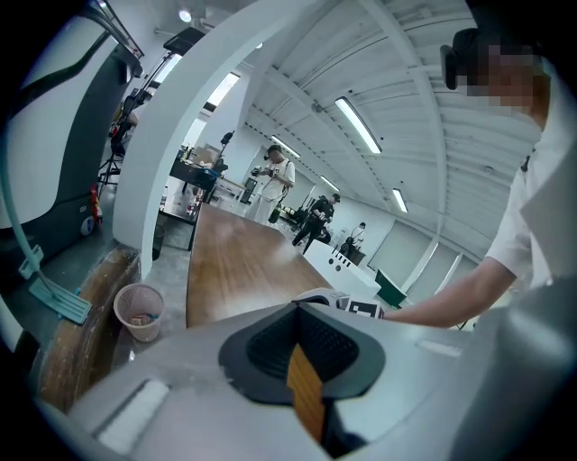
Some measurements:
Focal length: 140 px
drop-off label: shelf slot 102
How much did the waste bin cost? Can't tell the bin's price from a photo.
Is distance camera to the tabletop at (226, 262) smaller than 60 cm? Yes.
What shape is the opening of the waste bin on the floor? round
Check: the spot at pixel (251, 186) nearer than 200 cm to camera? No.
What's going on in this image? A fisheye gripper view of a bright workshop-like room, with a long wooden surface, a person reaching in at the right and several people in the background.
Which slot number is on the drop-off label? slot 102
